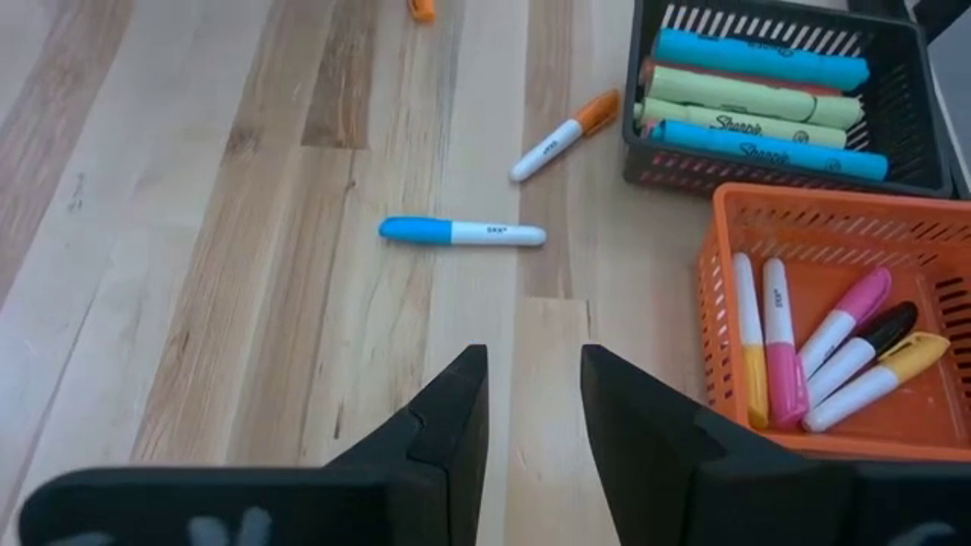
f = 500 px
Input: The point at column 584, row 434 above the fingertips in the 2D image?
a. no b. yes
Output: a
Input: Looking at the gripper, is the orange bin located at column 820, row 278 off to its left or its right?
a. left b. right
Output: b
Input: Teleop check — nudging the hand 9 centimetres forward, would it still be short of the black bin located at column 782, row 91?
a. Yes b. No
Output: a
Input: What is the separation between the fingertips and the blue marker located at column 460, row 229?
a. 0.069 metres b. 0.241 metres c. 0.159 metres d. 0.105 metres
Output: c
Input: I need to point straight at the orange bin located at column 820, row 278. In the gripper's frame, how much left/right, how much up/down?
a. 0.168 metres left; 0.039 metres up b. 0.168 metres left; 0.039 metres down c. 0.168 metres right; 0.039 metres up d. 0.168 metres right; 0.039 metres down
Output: d
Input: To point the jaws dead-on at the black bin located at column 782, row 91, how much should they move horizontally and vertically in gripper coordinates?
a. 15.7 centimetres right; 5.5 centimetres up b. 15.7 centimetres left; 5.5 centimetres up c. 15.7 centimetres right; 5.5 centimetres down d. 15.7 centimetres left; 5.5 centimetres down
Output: a
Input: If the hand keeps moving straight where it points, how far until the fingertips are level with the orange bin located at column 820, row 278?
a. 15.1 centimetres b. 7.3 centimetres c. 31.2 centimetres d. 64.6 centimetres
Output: a
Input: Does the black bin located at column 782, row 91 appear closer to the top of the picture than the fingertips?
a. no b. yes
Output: b
